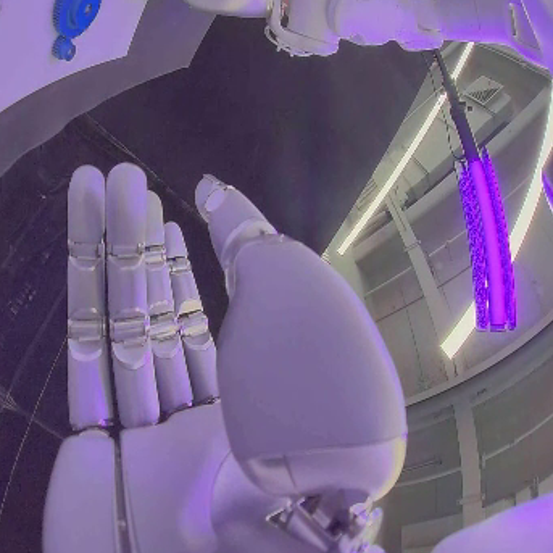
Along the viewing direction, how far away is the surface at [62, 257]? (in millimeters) 443
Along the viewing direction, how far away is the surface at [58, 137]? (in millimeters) 454
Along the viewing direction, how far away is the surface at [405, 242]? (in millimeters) 2406
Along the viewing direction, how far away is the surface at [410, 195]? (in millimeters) 2809
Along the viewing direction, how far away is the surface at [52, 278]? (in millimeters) 408
